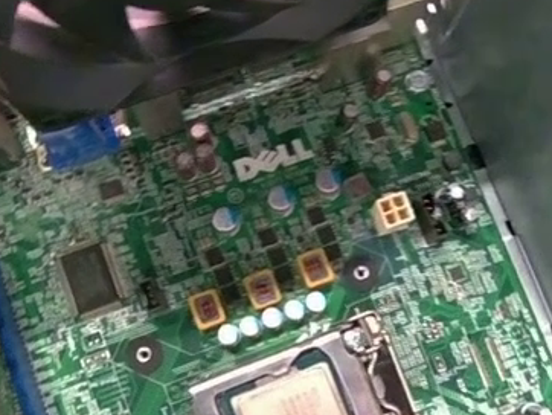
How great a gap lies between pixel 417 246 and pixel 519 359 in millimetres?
50

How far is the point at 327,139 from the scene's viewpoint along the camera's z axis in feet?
0.685

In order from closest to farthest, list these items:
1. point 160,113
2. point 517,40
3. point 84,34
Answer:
point 84,34 < point 517,40 < point 160,113

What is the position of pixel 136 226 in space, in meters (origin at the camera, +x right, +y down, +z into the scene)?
(-0.046, 0.007, 0.201)

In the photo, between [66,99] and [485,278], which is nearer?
[66,99]

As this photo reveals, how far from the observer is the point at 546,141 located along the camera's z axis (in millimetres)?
177

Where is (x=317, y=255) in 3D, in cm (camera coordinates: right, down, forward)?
(1.4, 1.6, 19.3)

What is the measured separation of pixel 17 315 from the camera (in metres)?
0.193

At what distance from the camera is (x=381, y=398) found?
0.187 metres

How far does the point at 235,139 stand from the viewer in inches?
8.25

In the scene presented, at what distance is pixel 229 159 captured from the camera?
20.8 centimetres

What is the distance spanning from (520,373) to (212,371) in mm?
101

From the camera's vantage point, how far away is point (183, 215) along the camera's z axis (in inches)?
7.97

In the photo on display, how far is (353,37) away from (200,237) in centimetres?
7.9

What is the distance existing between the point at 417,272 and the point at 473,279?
0.063 feet

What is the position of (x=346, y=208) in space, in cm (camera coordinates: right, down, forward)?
(2.4, 0.1, 20.4)

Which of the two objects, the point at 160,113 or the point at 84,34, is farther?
the point at 160,113

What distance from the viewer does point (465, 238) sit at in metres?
0.203

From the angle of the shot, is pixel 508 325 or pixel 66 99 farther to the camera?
pixel 508 325

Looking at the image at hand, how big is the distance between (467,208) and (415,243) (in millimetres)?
21

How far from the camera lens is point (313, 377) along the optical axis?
184mm

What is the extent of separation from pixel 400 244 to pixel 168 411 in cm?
9.3

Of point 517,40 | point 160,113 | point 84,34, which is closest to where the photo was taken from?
point 84,34
